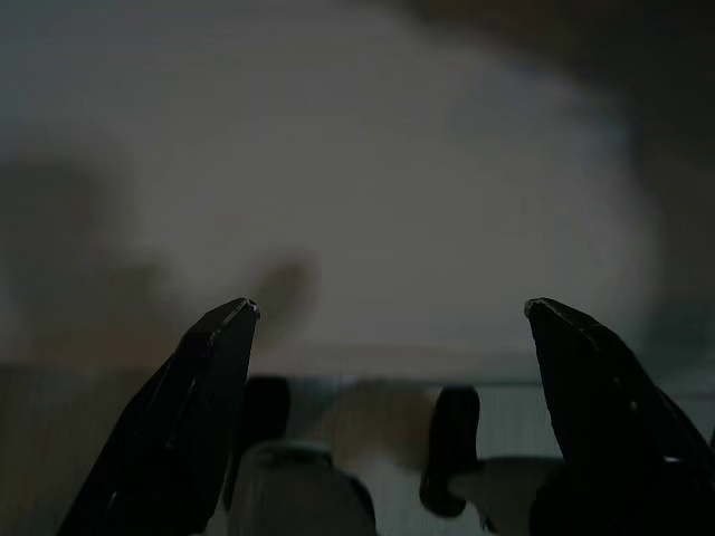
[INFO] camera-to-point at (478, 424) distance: 66.3 cm
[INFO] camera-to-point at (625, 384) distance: 7.5 cm
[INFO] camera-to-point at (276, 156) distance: 18.9 cm
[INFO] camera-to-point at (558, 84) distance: 20.6 cm
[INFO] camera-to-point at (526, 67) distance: 20.4 cm
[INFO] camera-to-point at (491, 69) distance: 20.2 cm
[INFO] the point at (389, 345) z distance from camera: 19.5 cm
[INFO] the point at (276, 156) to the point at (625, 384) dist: 15.2 cm
